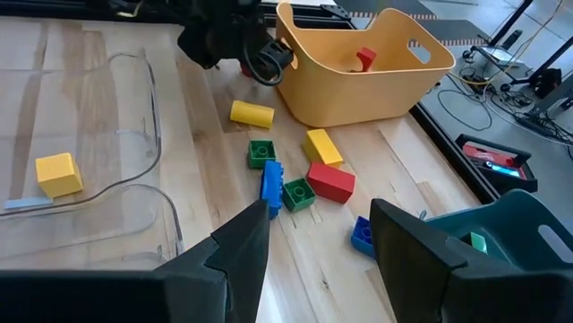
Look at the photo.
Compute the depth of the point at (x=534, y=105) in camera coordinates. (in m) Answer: 2.644
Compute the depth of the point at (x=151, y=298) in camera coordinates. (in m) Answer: 0.034
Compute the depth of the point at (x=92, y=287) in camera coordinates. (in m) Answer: 0.034
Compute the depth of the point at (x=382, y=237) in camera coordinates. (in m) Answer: 0.090
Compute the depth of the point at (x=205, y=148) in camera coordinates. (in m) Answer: 0.385
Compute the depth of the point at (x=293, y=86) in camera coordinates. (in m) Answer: 0.426
